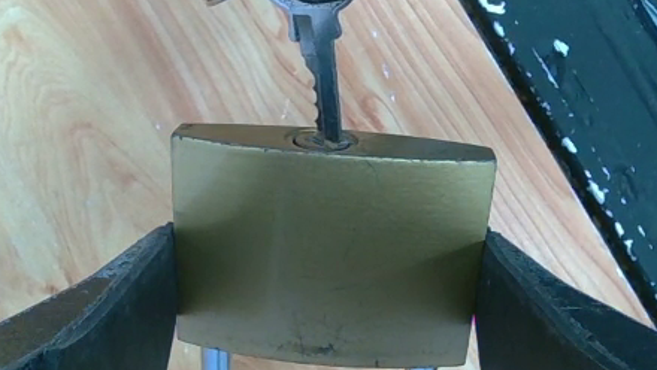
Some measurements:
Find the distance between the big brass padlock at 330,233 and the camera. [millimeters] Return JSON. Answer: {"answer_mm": 131}
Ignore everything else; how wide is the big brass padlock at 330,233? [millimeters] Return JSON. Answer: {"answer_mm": 64}
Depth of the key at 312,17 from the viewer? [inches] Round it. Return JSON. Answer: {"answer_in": 5}
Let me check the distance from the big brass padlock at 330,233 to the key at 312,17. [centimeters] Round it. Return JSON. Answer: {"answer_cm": 4}
